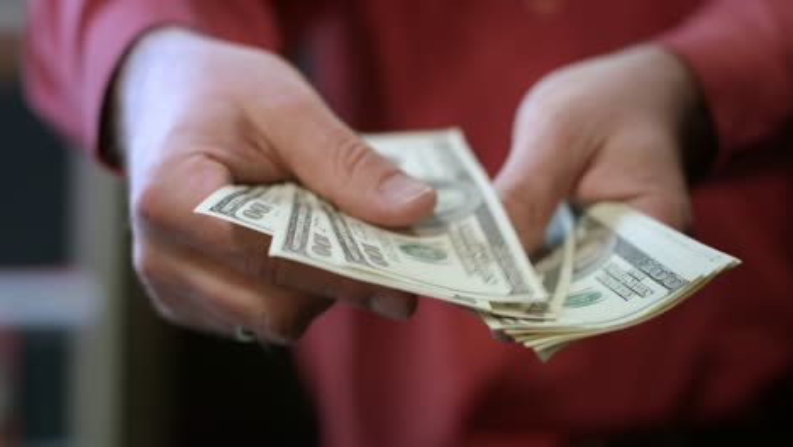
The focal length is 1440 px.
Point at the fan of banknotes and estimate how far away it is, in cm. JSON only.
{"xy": [485, 246], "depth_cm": 65.1}
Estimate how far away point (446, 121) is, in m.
0.853
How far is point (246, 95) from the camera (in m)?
0.657
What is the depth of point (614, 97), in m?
0.694
